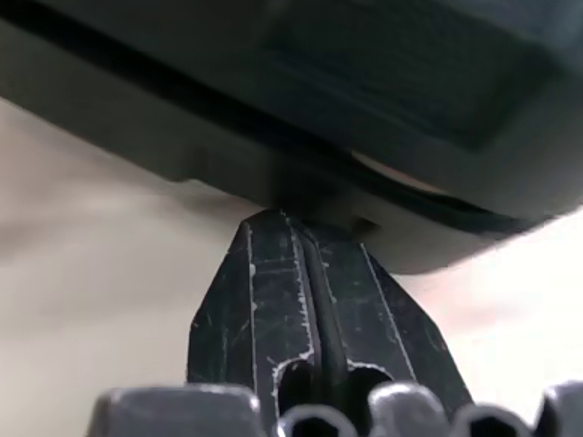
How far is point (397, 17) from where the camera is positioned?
6.2cm

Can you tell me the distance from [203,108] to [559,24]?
4.1cm

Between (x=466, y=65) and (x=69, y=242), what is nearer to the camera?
(x=466, y=65)

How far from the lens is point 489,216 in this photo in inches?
3.23

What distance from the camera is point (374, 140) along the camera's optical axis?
0.232 ft

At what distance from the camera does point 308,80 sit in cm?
6.6

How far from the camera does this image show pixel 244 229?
3.13 inches

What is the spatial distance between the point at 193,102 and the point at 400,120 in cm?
2.6

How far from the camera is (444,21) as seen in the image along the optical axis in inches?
2.41

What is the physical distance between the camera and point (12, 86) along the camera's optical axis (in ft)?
0.283

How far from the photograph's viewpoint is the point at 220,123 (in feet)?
0.249

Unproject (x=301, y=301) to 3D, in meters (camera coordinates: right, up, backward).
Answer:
(0.001, -0.009, -0.066)

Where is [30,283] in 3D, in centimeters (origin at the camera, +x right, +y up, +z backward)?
(-4.1, -1.0, -9.0)

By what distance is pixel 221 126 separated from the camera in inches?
3.00

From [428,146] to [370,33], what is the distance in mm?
15

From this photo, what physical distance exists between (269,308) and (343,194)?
0.023 metres

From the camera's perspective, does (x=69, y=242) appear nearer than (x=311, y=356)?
No

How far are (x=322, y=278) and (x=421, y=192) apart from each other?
19 mm

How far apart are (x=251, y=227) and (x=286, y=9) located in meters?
0.029

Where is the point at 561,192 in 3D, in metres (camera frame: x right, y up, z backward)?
(0.033, 0.003, -0.075)

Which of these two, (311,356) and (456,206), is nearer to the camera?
(311,356)
